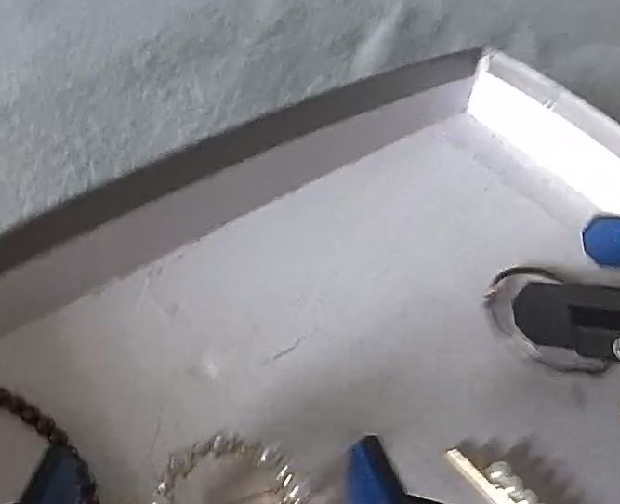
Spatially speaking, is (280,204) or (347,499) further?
(280,204)

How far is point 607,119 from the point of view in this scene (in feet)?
0.719

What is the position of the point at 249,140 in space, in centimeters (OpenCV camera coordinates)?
(-2.0, -3.7, 18.9)

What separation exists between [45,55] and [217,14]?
0.110m

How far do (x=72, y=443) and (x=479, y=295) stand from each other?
0.137 m

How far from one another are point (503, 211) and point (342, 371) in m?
0.102

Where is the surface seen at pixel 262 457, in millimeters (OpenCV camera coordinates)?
(-11, 53, 142)

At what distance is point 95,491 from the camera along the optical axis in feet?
0.425

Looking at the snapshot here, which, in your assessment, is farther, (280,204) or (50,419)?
(280,204)

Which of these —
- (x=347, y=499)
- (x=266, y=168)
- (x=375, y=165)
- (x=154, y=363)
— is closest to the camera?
(x=347, y=499)

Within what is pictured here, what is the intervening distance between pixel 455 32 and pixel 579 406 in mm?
279

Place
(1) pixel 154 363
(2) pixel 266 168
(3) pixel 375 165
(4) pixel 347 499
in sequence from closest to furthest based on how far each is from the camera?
(4) pixel 347 499
(1) pixel 154 363
(2) pixel 266 168
(3) pixel 375 165

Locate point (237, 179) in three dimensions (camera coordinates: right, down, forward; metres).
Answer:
(-0.024, -0.025, 0.194)

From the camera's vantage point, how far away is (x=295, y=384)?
0.159m

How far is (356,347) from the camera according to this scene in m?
0.170

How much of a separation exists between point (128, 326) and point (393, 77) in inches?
5.51

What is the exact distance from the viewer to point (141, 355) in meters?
0.160

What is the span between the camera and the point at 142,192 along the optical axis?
0.170 meters

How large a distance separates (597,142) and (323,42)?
0.170 meters

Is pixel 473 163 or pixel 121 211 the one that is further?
pixel 473 163

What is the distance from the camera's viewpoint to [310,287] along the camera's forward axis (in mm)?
184

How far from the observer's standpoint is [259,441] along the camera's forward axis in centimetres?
14.6

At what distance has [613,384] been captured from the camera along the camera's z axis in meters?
0.168
